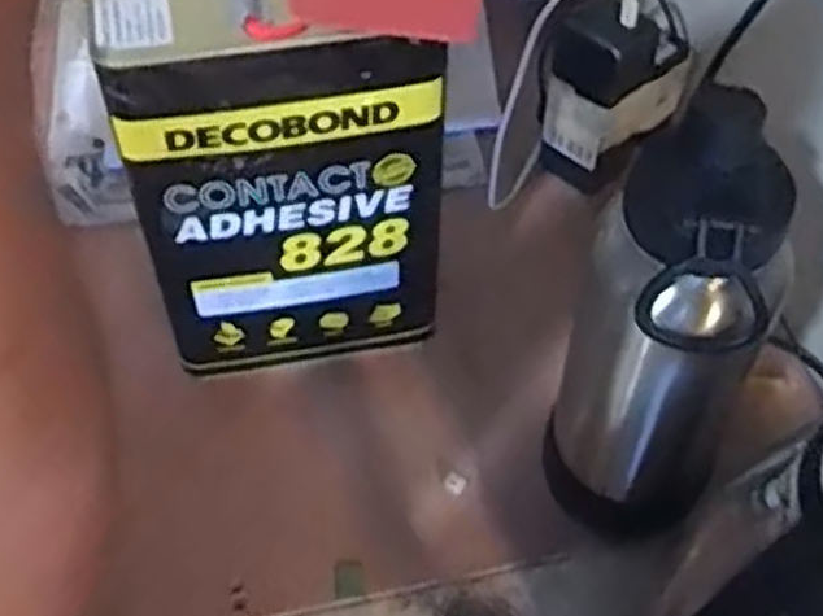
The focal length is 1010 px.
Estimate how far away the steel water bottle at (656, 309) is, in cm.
49.0
